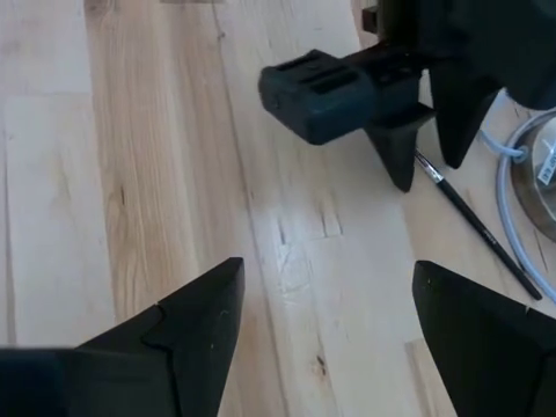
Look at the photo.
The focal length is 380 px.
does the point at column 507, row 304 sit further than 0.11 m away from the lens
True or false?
false
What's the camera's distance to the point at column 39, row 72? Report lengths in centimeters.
21.4 cm
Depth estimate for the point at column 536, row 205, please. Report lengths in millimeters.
248 mm
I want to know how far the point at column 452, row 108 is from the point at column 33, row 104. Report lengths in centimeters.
23.9 cm
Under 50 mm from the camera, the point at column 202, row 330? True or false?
false
